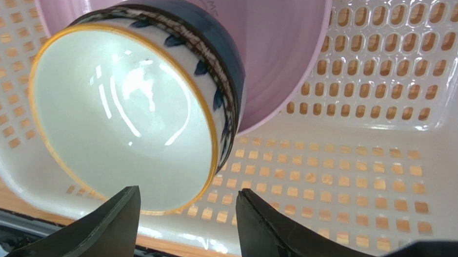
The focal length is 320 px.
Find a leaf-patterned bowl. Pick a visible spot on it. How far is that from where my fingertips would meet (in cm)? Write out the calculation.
Where the fingertips would meet: at (185, 192), depth ≈ 14.9 cm
Leaf-patterned bowl: at (135, 87), depth ≈ 15.4 cm
Ahead = object depth − fingertip depth = 15.4 − 14.9 = 0.5 cm
Right of the fingertips ≈ -2.4 cm
Down from the fingertips ≈ -5.1 cm
Total distance = √(ahead² + right² + down²) = √(0.5² + (-2.4)² + (-5.1)²) = 5.7 cm
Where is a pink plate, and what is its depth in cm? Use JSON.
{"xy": [272, 15], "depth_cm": 20.2}
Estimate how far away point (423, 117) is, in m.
0.214
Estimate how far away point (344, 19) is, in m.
0.196
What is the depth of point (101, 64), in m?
0.150
